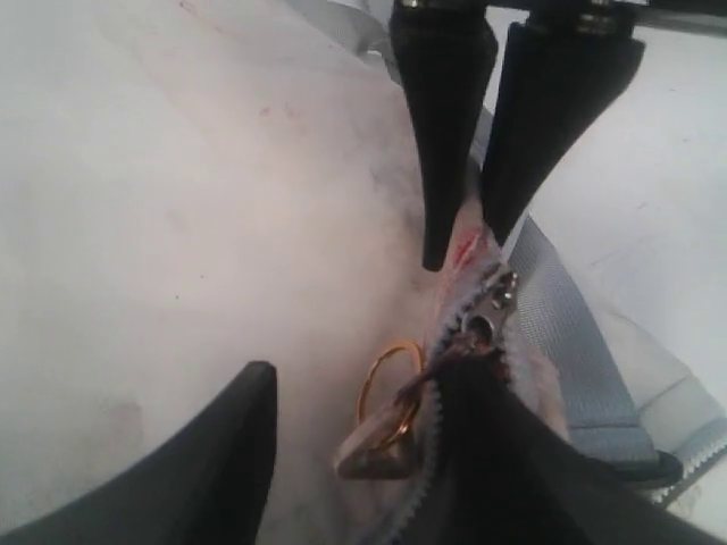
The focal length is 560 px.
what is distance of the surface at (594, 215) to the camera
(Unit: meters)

I'd say 0.339 meters.

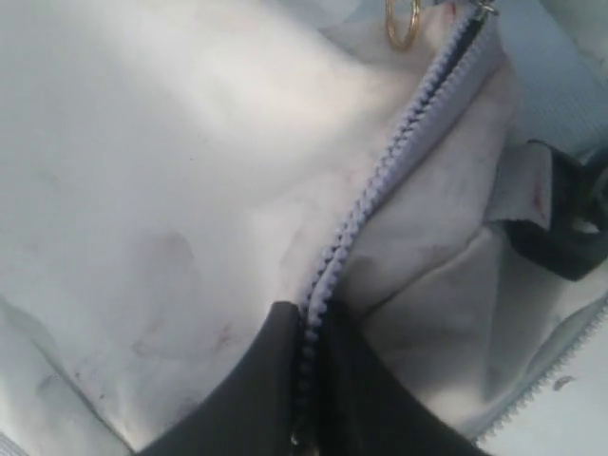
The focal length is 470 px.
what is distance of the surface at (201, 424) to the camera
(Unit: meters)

I'd say 0.066 meters.

